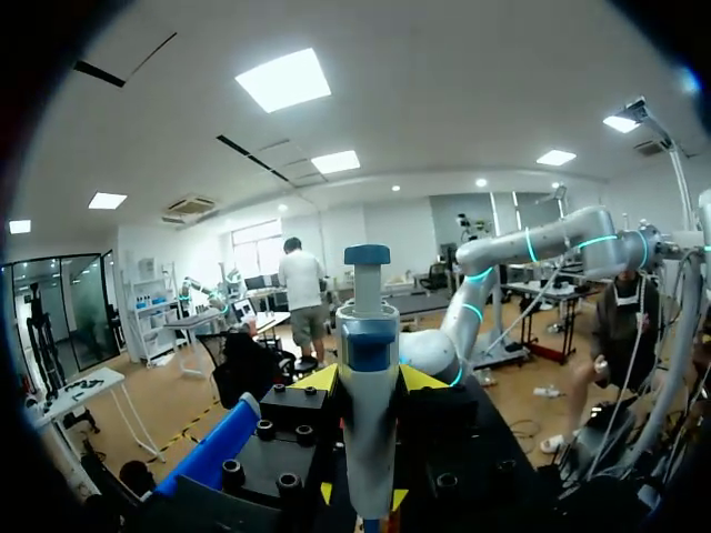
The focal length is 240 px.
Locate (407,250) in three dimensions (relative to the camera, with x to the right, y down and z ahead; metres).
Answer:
(0.928, -0.633, 5.331)

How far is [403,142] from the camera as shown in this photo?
2.644m

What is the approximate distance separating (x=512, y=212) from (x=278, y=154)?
555.3 centimetres

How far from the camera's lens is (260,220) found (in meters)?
5.142

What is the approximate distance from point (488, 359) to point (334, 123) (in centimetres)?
285.9

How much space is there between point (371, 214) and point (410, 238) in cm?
104.5

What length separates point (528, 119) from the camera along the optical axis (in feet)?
5.827

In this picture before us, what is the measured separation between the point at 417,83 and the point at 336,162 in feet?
5.641

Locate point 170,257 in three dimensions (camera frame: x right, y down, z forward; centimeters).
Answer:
(-421.3, -45.3, 376.3)

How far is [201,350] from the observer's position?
10.757ft

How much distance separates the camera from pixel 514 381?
1.698 m

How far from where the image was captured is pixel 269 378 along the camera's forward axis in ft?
4.103

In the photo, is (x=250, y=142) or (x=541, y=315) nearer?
(x=250, y=142)

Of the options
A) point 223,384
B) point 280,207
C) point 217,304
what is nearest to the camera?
point 223,384

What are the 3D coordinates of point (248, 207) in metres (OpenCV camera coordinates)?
(-2.220, -1.334, 3.897)

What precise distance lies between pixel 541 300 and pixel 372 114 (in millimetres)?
4104

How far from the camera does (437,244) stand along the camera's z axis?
5.306m

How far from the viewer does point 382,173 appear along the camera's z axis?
3664 millimetres

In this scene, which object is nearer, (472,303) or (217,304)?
(472,303)

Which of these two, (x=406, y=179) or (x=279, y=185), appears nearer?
(x=279, y=185)

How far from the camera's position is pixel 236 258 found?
569.9 cm

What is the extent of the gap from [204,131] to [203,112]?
309mm

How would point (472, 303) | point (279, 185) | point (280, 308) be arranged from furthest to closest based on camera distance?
point (280, 308) > point (279, 185) > point (472, 303)
